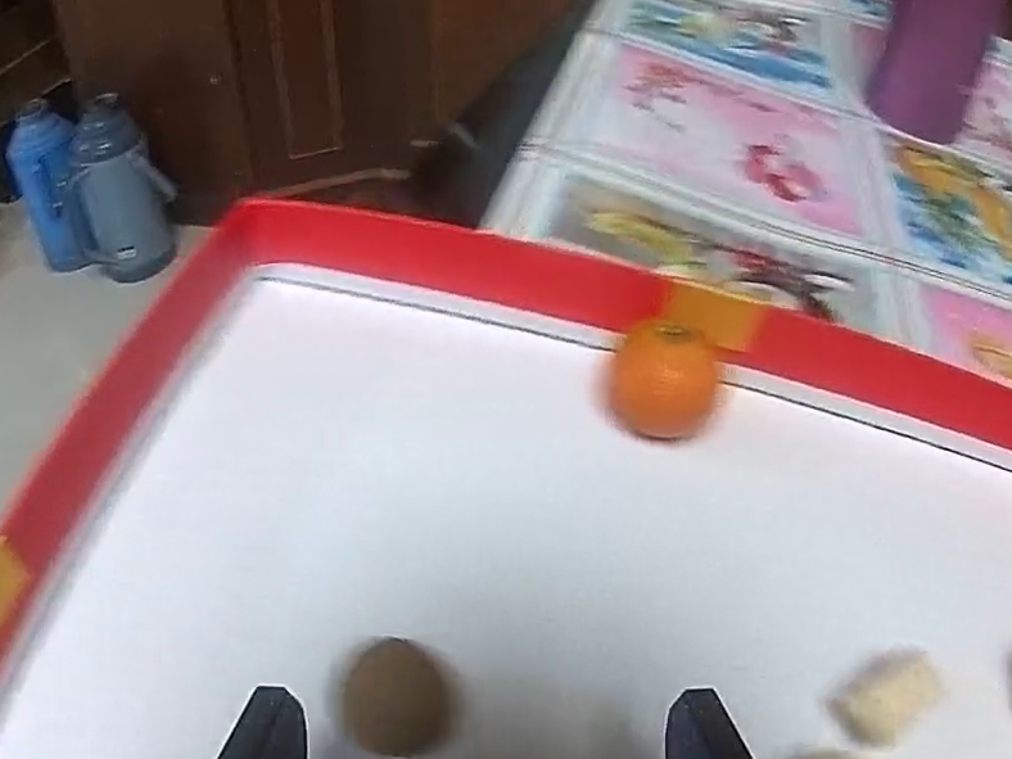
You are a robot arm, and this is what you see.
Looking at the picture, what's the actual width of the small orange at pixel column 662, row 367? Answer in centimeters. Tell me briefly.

roughly 2.9 cm

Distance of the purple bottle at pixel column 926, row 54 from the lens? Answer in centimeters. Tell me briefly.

32.6 cm.

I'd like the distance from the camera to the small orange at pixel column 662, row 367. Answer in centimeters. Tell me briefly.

Somewhere near 18.8 cm.

